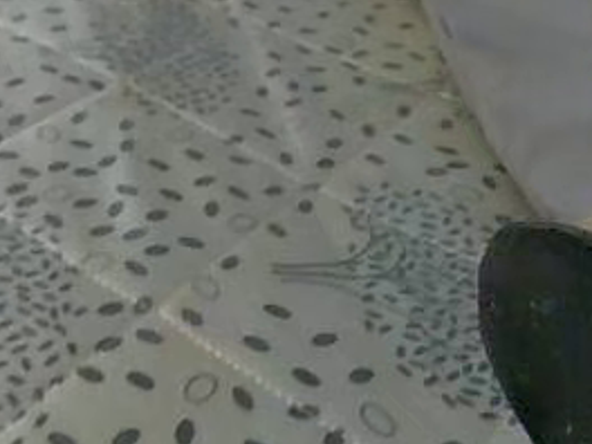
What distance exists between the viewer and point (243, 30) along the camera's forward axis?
44.6cm

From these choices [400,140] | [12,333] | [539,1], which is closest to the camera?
[12,333]

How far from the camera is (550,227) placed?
4.09 inches

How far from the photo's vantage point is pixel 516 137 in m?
0.335

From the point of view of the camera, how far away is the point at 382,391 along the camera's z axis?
0.278m

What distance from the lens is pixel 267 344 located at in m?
0.284

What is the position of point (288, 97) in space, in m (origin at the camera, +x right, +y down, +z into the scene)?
(-0.004, -0.055, 0.402)

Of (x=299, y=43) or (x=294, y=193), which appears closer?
(x=294, y=193)

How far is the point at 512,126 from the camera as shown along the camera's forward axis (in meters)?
0.339

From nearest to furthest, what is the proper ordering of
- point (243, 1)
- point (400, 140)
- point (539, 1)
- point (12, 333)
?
point (12, 333), point (539, 1), point (400, 140), point (243, 1)

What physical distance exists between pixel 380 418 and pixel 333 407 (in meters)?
0.013

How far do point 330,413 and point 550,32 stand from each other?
0.482 ft

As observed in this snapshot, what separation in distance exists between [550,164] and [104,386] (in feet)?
0.529

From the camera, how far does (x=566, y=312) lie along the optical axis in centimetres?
9.2

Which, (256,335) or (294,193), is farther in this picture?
(294,193)

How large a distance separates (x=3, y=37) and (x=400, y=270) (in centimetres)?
21.6

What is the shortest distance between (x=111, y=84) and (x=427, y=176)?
0.453ft

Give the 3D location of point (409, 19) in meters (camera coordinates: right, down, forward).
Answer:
(0.057, -0.104, 0.477)

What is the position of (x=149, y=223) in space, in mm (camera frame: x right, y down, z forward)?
(-52, 0, 320)

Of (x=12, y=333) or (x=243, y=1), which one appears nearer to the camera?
(x=12, y=333)

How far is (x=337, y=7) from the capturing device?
1.570ft

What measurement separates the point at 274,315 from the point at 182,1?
22.5cm

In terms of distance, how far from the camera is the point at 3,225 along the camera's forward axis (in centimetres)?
30.6
